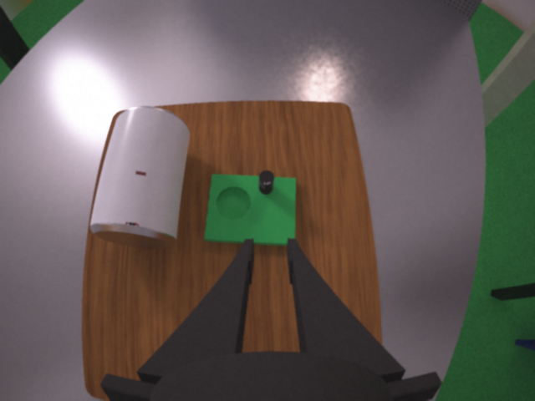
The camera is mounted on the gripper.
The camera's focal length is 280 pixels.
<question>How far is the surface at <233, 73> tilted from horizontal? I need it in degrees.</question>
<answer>0°</answer>
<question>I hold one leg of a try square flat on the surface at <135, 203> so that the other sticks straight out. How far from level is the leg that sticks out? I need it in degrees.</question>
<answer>66°</answer>
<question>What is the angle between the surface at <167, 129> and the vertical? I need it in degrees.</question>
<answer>44°</answer>
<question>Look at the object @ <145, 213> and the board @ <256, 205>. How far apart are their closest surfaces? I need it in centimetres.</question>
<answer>2.6 cm</answer>
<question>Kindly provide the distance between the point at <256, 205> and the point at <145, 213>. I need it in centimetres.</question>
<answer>10.2 cm</answer>
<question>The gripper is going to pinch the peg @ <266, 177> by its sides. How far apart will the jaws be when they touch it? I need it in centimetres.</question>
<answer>1.3 cm</answer>
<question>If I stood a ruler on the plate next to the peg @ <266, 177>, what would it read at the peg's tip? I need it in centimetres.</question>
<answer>2.4 cm</answer>
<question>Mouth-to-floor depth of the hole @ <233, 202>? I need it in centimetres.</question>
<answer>0.6 cm</answer>
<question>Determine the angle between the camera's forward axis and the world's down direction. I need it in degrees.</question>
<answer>20°</answer>
